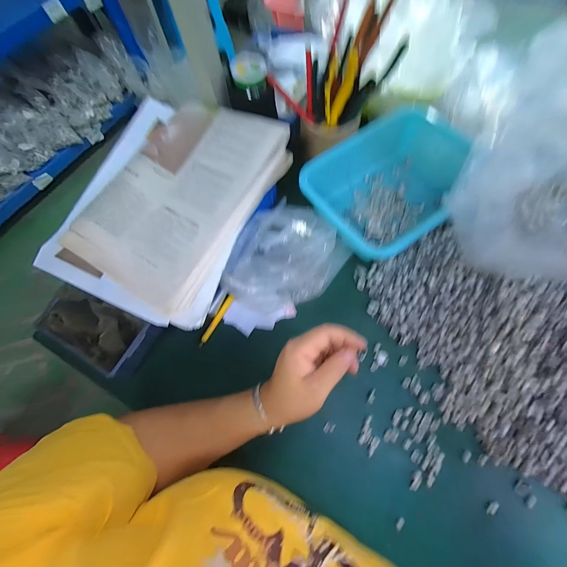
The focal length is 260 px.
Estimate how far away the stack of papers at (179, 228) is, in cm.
35.5
